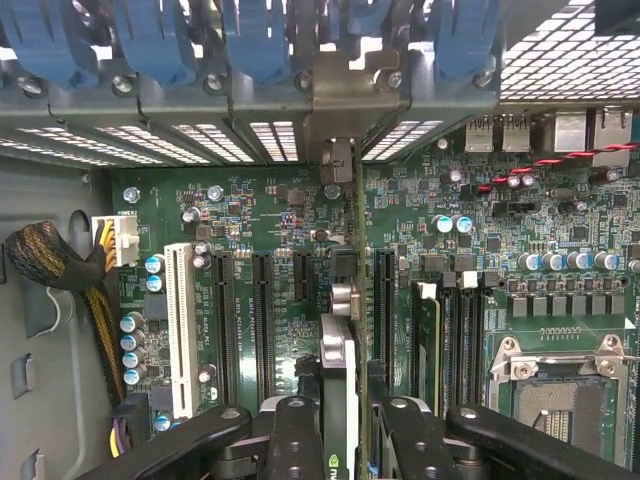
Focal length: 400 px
How far into the scene is the empty metal processor socket located at (561, 390), counting from the camera? (in inches) No need to be exact.

About 8 inches.

Estimate the distance from the camera to the point at (222, 220). (in inches) No need to be exact.

It's roughly 8 inches from the lens.

For this image, determine the depth of the gpu located at (339, 370). (in inches) No need to be exact.

I'd estimate 5 inches.

